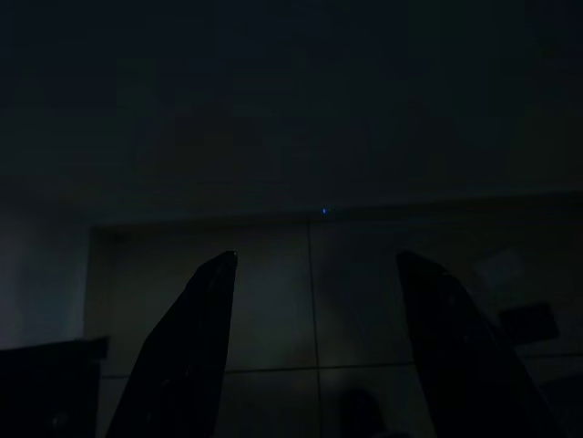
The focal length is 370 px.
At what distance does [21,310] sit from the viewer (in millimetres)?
516

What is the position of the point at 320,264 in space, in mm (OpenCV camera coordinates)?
(52, 86, 702)

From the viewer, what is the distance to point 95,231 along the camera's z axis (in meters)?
0.671

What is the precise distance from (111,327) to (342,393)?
17.38 inches

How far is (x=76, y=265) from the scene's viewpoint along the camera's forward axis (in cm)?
62.9

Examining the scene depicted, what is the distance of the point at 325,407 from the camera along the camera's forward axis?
2.085 ft

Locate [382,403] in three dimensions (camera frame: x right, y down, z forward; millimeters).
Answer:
(154, 319, 633)

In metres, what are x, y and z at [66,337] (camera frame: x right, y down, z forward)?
(-0.368, 0.192, 0.592)

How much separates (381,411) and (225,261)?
2.113 feet

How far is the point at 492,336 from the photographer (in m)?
0.071

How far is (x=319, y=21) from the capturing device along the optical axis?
0.764ft

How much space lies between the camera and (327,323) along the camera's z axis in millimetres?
671

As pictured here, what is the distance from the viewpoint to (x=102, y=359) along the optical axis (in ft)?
2.193

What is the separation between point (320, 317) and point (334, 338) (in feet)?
0.151

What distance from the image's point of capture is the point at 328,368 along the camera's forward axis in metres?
0.651
